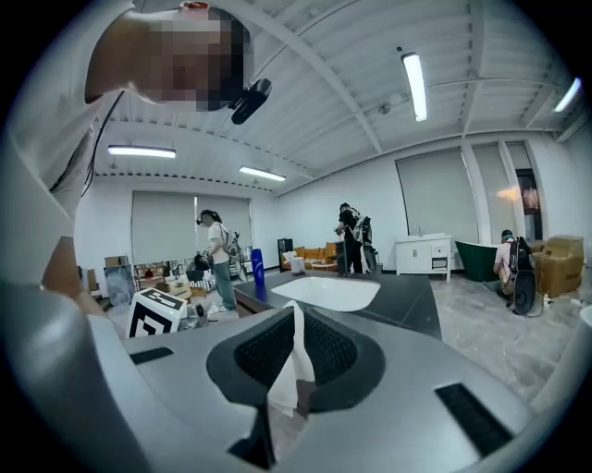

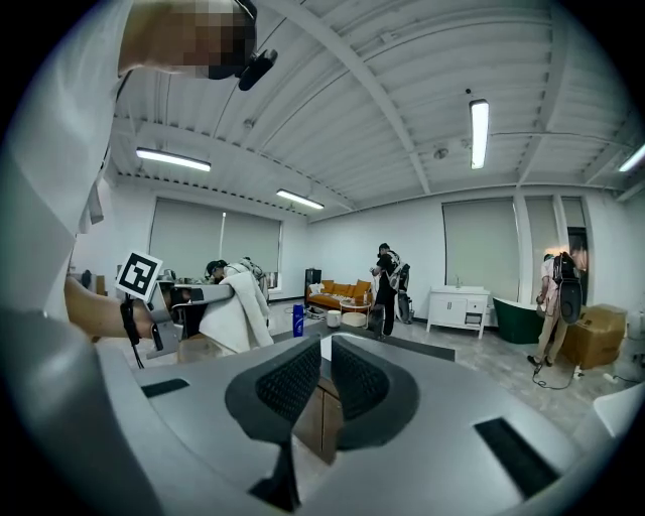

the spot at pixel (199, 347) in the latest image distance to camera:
1.6m.
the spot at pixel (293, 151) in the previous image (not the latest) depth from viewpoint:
2.9m.
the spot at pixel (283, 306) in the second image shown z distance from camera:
4.3m.
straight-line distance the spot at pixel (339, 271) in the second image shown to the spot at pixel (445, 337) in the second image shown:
3.2m.
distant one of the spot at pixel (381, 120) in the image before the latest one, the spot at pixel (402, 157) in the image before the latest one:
The spot at pixel (402, 157) in the image before the latest one.
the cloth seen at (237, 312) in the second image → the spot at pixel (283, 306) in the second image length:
4.4m.
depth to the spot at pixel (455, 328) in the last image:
2.3m.
